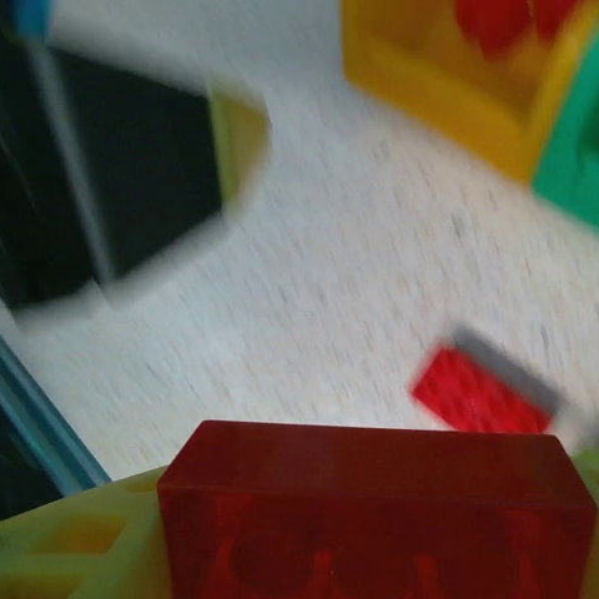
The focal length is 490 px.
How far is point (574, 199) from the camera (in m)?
0.20
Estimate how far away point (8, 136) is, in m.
0.10
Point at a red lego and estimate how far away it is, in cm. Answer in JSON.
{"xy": [278, 511], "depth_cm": 6.4}
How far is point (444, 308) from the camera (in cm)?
25.7
